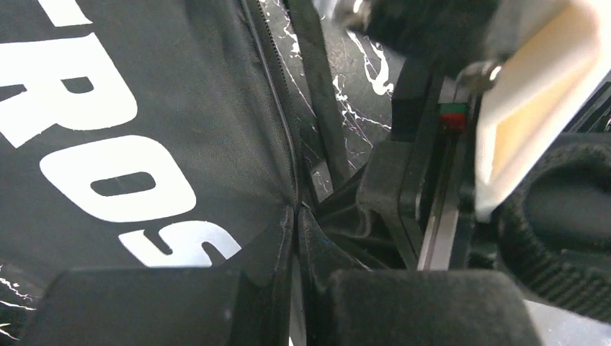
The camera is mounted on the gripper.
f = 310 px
the point at (181, 62) depth value (cm) ... 18
the point at (445, 176) depth value (cm) ... 9
the point at (339, 157) depth value (cm) ... 24
the point at (237, 16) depth value (cm) ... 19
the point at (572, 318) depth value (cm) ... 49
